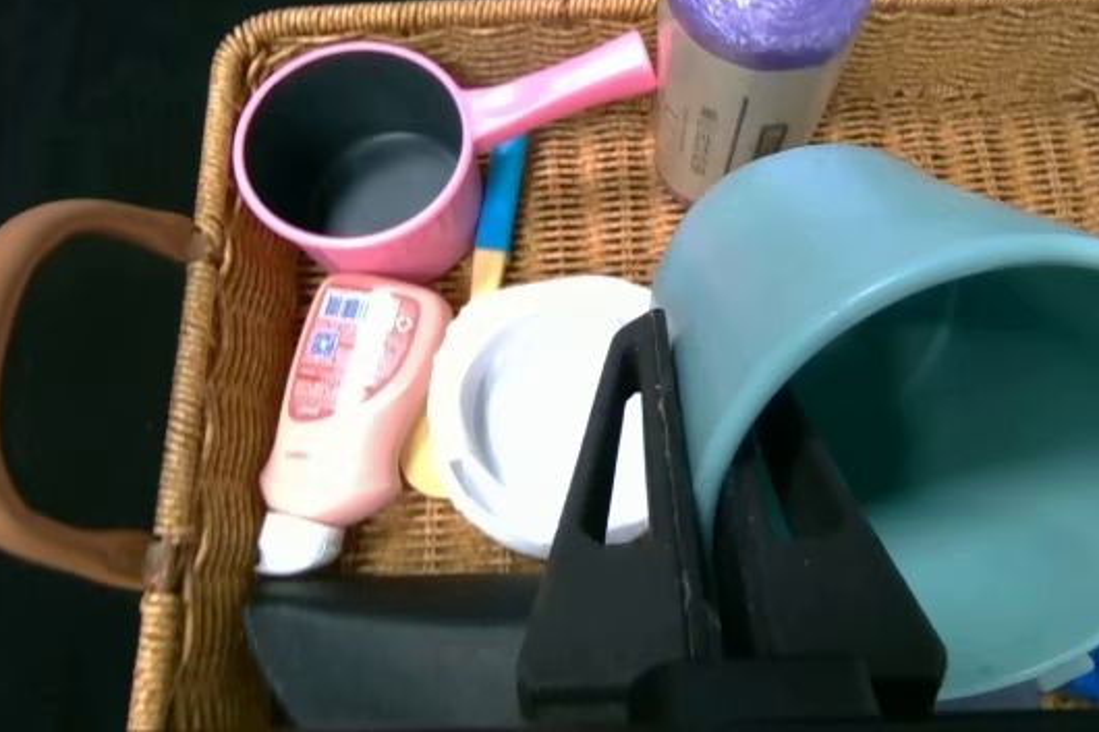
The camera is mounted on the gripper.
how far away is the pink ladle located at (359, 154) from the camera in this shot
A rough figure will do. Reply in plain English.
29 cm or so.

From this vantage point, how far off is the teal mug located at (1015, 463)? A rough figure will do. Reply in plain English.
It's 14 cm away.

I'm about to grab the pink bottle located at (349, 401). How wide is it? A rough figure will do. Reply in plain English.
Probably around 5 cm.

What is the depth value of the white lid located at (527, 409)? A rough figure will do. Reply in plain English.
I'd say 24 cm.

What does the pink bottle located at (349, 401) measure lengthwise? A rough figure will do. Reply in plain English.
Around 11 cm, longest side.

